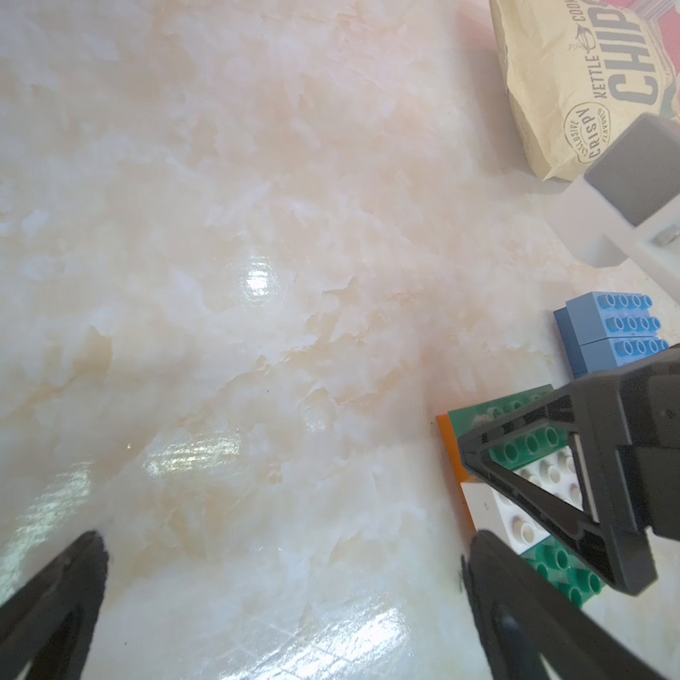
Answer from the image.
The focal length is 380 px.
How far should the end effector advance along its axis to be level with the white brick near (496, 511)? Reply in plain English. The forward distance from the fingertips along the tool axis to the white brick near (496, 511) is 63 mm.
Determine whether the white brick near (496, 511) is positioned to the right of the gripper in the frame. yes
